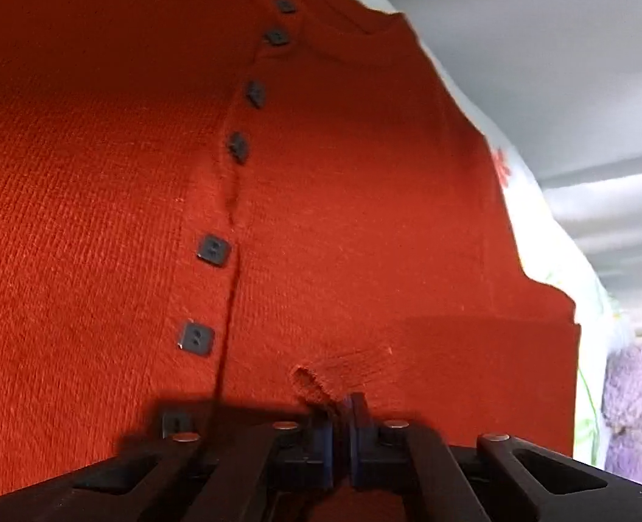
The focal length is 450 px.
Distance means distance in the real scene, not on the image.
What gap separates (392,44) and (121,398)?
0.808 ft

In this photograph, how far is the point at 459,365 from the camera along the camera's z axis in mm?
209

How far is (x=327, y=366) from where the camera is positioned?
0.155 metres

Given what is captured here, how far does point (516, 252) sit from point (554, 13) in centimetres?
22.2

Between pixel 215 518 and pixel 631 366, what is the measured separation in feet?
1.857

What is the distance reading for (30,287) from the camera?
90 millimetres

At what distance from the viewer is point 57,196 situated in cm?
10.0

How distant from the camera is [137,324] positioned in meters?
0.108

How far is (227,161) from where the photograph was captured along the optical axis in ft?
0.473

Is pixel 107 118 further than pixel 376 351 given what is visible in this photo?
No

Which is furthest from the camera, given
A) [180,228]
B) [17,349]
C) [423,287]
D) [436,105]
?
[436,105]

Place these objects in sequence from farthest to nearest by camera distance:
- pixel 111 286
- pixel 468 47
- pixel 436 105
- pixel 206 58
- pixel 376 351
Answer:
pixel 468 47 → pixel 436 105 → pixel 376 351 → pixel 206 58 → pixel 111 286

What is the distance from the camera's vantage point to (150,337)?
4.31 inches

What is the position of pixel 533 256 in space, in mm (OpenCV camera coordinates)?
(180, -6, 356)

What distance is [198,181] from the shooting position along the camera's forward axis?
134mm

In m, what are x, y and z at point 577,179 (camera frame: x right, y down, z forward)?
(0.314, -0.105, 0.491)

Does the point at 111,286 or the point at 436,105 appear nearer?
the point at 111,286

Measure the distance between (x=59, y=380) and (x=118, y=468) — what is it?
2.8cm

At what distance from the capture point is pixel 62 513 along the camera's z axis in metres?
0.057

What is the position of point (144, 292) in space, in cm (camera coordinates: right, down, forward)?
(-4.6, 0.8, 11.2)

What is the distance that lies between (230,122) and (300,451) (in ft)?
0.358

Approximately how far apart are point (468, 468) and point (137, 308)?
0.088 m

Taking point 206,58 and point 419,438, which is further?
point 206,58
